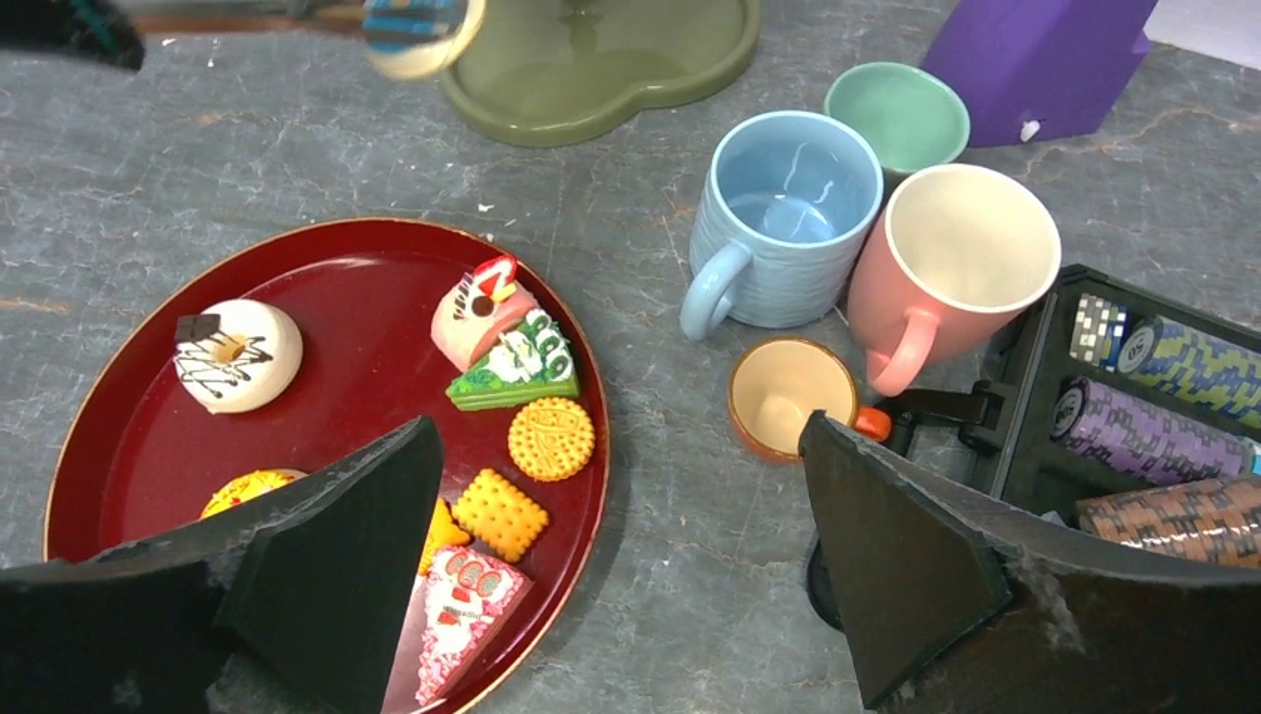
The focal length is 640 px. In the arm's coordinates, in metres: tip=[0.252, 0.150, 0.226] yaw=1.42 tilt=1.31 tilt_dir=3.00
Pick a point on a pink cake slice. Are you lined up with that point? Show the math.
Pink cake slice: at (475, 319)
Going straight down, the gripper lands at: (634, 556)
Gap right in the picture ≈ -0.084 m
Gap up in the picture ≈ 0.116 m
Picture right, in the arm's axes = (cos(yaw), sin(yaw)) = (cos(1.42), sin(1.42)) = (0.150, 0.989)
Picture up, in the arm's axes = (-sin(yaw), cos(yaw)) = (-0.989, 0.150)
Move = gap right × picture right + gap up × picture up = -0.084 × (0.150, 0.989) + 0.116 × (-0.989, 0.150) = (-0.127, -0.066) m
Goal = tip + move = (0.252, 0.150) + (-0.127, -0.066) = (0.125, 0.084) m
Length of the move = √((-0.127)² + (-0.066)²) = 0.143 m
Lined up (within 0.02 m)? 0.143 ≥ 0.02, so no
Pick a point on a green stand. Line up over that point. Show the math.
Green stand: at (571, 63)
Going straight down, the gripper lands at: (634, 556)
Gap right in the picture ≈ -0.045 m
Gap up in the picture ≈ 0.348 m
Picture right, in the arm's axes = (cos(yaw), sin(yaw)) = (cos(1.42), sin(1.42)) = (0.150, 0.989)
Picture up, in the arm's axes = (-sin(yaw), cos(yaw)) = (-0.989, 0.150)
Move = gap right × picture right + gap up × picture up = -0.045 × (0.150, 0.989) + 0.348 × (-0.989, 0.150) = (-0.351, 0.008) m
Goal = tip + move = (0.252, 0.150) + (-0.351, 0.008) = (-0.099, 0.158) m
Length of the move = √((-0.351)² + 0.008²) = 0.351 m
Lined up before the move (within 0.02 m)? 0.351 ≥ 0.02, so no
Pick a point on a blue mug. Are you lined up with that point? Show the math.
Blue mug: at (794, 182)
Going straight down, the gripper lands at: (634, 556)
Gap right in the picture ≈ 0.098 m
Gap up in the picture ≈ 0.211 m
Picture right, in the arm's axes = (cos(yaw), sin(yaw)) = (cos(1.42), sin(1.42)) = (0.150, 0.989)
Picture up, in the arm's axes = (-sin(yaw), cos(yaw)) = (-0.989, 0.150)
Move = gap right × picture right + gap up × picture up = 0.098 × (0.150, 0.989) + 0.211 × (-0.989, 0.150) = (-0.194, 0.129) m
Goal = tip + move = (0.252, 0.150) + (-0.194, 0.129) = (0.058, 0.279) m
Length of the move = √((-0.194)² + 0.129²) = 0.233 m
Lined up (within 0.02 m)? 0.233 ≥ 0.02, so no
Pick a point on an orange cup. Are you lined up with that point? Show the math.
Orange cup: at (790, 378)
Going straight down, the gripper lands at: (634, 556)
Gap right in the picture ≈ 0.083 m
Gap up in the picture ≈ 0.084 m
Picture right, in the arm's axes = (cos(yaw), sin(yaw)) = (cos(1.42), sin(1.42)) = (0.150, 0.989)
Picture up, in the arm's axes = (-sin(yaw), cos(yaw)) = (-0.989, 0.150)
Move = gap right × picture right + gap up × picture up = 0.083 × (0.150, 0.989) + 0.084 × (-0.989, 0.150) = (-0.071, 0.095) m
Goal = tip + move = (0.252, 0.150) + (-0.071, 0.095) = (0.181, 0.245) m
Length of the move = √((-0.071)² + 0.095²) = 0.119 m
Lined up (within 0.02 m)? 0.119 ≥ 0.02, so no
